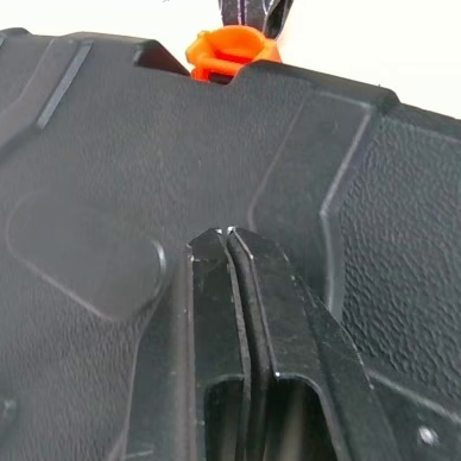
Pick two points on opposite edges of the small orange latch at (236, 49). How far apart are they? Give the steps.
Real size ≈ 2.5 cm
Endpoints: (190, 63), (270, 39)
Apparent size = √((270 - 190)² + (63 - 39)²) = 84 px
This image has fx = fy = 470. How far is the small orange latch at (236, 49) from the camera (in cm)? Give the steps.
Depth = focal length × real size / apparent size = 470 × 2.5 / 84 = 14.0 cm
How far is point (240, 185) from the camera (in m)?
0.114
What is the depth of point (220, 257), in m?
0.087
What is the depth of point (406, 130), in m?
0.106
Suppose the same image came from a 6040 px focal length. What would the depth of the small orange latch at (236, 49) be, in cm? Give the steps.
Depth = focal length × real size / apparent size = 6040 × 2.5 / 84 = 179.8 cm
